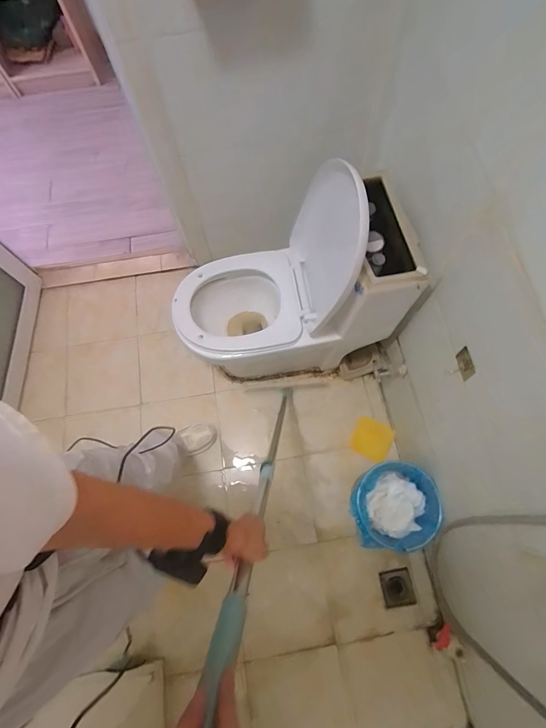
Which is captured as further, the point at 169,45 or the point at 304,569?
the point at 304,569

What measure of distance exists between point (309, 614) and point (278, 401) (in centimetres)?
70.3

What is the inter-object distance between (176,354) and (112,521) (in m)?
1.151

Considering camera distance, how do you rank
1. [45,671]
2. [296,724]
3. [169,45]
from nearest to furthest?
[45,671], [169,45], [296,724]

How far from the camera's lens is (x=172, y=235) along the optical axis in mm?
1667

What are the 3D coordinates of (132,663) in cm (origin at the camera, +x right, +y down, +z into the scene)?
(-42.5, 90.5, 105.5)

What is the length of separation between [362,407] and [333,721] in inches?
37.60

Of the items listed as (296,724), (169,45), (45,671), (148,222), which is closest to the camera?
(45,671)

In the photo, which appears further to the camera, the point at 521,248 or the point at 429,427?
the point at 429,427

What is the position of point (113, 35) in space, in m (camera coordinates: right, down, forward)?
(-0.363, -0.744, 0.792)

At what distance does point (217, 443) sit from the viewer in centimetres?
131.4

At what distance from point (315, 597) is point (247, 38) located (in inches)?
60.31

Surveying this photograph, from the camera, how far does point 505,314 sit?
3.779 ft

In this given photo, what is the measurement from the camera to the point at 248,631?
1.100 meters

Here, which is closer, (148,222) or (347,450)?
(347,450)

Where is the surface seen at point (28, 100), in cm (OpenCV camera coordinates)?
(-138.1, -148.2, 196.7)

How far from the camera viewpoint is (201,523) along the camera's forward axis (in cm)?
40.7

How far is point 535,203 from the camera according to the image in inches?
39.68

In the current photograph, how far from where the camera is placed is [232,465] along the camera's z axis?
1300 mm

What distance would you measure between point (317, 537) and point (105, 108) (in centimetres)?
247.2

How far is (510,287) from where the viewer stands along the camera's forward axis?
1.132 meters

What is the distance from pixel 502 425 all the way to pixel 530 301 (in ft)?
1.308

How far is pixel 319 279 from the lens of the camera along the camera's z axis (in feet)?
3.612
